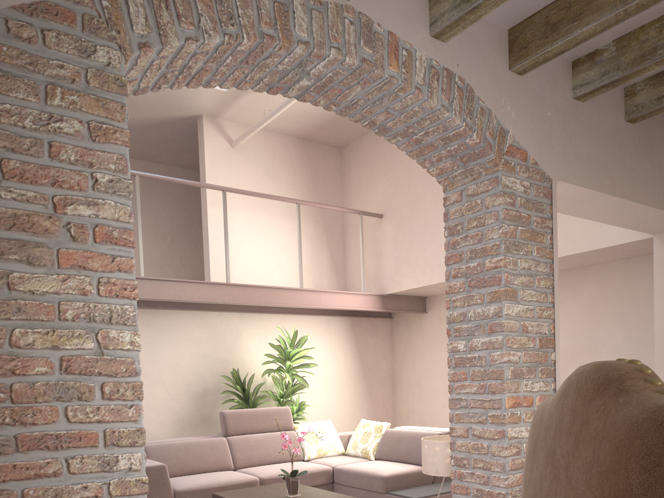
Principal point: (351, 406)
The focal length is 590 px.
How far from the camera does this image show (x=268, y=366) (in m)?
7.08

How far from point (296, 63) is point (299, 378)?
4304 mm

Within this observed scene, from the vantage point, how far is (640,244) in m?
4.85

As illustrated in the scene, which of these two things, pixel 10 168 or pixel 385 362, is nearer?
pixel 10 168

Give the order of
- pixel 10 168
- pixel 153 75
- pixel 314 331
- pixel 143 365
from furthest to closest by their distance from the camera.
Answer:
pixel 314 331
pixel 143 365
pixel 153 75
pixel 10 168

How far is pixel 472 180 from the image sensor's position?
9.91 ft

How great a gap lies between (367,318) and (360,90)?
5.42m

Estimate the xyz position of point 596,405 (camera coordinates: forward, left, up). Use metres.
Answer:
(0.73, -0.30, 0.00)

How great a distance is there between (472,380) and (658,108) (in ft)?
6.41

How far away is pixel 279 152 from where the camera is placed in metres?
7.23

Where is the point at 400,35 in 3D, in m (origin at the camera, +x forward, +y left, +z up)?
(2.47, -0.20, 1.56)

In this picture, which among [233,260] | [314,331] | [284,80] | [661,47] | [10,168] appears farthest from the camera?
[314,331]

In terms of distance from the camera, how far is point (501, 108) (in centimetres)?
286

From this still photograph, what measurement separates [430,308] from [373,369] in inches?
44.5

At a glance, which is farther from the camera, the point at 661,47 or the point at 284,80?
the point at 661,47

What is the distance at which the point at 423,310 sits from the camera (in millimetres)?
7600

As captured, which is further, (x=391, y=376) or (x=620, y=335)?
(x=391, y=376)

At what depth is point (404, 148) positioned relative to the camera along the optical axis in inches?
117

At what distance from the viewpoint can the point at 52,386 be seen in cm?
171

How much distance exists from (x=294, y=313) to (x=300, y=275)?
0.80 m

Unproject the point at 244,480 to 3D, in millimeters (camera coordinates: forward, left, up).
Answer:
(5126, 934, -646)

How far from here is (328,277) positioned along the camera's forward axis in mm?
7686

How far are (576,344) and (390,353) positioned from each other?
2.87 m
